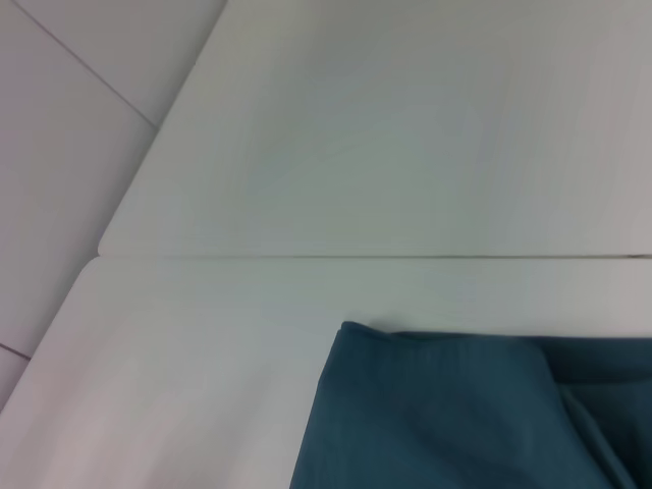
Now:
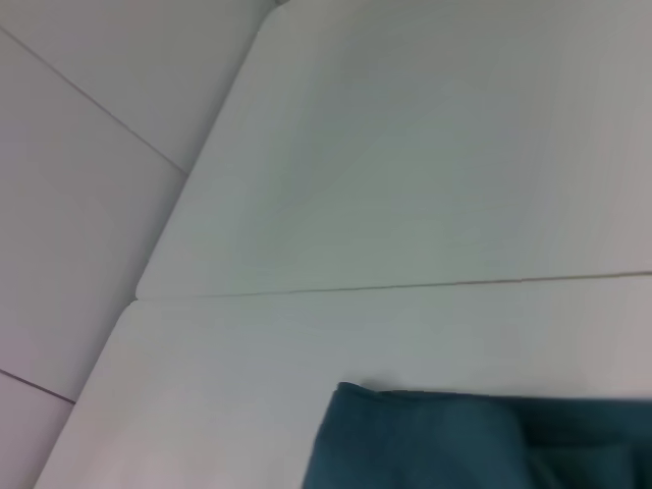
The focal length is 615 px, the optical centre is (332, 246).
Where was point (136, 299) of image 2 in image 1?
[97, 255]
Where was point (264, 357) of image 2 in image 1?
[231, 321]
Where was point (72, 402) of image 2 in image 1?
[27, 358]
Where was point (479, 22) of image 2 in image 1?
out of view
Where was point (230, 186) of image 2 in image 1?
[202, 144]
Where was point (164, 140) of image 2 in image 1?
[134, 90]
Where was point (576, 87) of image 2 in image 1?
[566, 62]
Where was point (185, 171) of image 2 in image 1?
[155, 125]
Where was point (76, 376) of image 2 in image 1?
[32, 331]
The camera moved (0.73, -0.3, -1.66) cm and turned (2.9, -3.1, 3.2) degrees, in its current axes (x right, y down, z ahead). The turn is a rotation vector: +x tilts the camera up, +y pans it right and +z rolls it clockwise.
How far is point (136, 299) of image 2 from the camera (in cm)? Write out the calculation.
In image 1: (97, 255)
Lens distortion: small
With the camera's turn undone = (97, 255) rotated by (-2.9, 3.1, -3.2) degrees = (136, 298)
Disparity in y = 298 - 299 = -1 px, too small to triangulate
Depth by eye ≈ 91.2 cm
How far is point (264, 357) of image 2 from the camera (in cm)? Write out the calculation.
In image 1: (231, 321)
Lens distortion: small
With the camera's turn undone = (231, 321) rotated by (-2.9, 3.1, -3.2) degrees = (269, 357)
Disparity in x = 269 - 264 = 5 px, too small to triangulate
Depth by eye ≈ 63.1 cm
